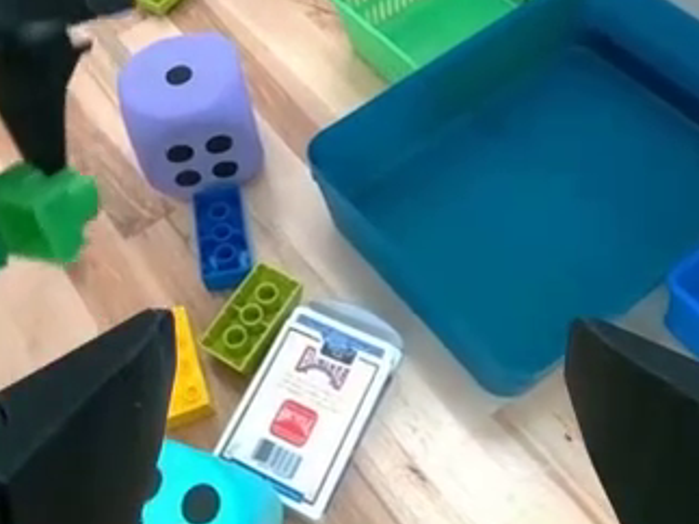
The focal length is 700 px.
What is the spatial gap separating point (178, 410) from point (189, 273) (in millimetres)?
98

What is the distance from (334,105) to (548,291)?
0.203 metres

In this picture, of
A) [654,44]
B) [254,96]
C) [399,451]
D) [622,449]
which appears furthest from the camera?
[254,96]

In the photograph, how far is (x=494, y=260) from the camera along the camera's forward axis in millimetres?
447

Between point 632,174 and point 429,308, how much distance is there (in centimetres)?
17.9

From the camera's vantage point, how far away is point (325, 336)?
0.407m

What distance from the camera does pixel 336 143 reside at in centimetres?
42.4

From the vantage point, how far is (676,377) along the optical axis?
3.35 inches

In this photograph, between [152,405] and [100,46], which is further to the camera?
[100,46]

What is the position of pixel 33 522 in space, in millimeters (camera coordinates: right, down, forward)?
(-29, 24, 64)

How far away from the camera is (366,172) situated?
0.466 metres

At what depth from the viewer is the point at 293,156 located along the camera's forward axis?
1.621 feet

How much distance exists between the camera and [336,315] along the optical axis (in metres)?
0.417

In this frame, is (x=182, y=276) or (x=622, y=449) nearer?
(x=622, y=449)

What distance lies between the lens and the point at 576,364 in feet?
0.353

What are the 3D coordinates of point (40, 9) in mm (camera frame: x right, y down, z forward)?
(-113, -92, 245)

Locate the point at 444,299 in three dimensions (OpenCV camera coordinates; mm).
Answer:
(48, 19, 369)

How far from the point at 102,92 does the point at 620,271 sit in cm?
39.6

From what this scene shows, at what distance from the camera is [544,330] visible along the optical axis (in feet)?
1.389

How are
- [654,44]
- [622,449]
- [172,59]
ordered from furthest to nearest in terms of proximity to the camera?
[654,44] > [172,59] > [622,449]

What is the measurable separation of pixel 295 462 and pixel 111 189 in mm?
239

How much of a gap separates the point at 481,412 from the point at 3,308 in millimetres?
307

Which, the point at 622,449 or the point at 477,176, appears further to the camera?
the point at 477,176
